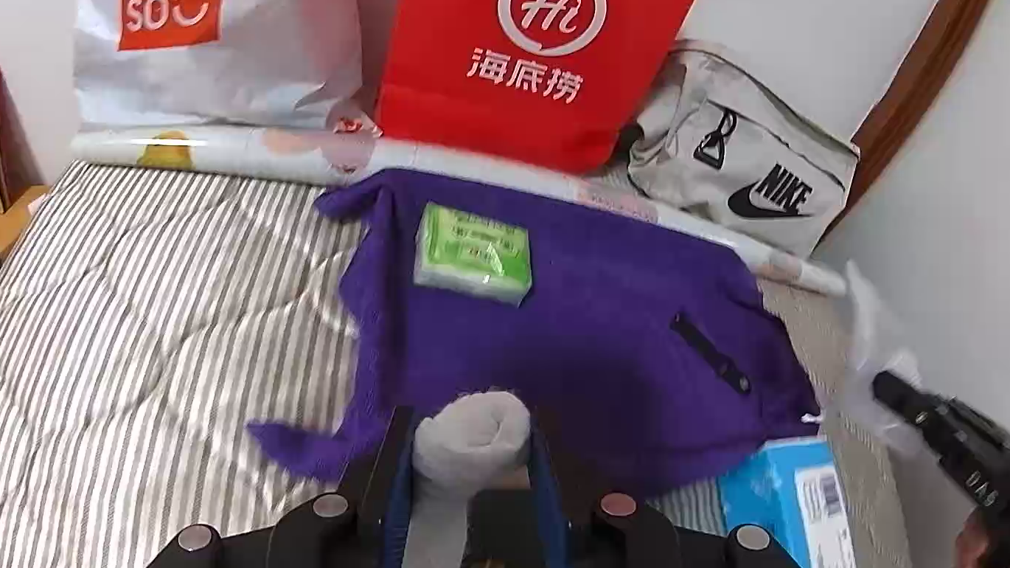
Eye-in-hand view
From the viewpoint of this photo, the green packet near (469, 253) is 28 centimetres away.
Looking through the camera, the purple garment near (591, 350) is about 30 centimetres away.
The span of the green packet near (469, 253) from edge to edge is 7 centimetres.
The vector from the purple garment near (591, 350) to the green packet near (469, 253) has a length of 11 centimetres.
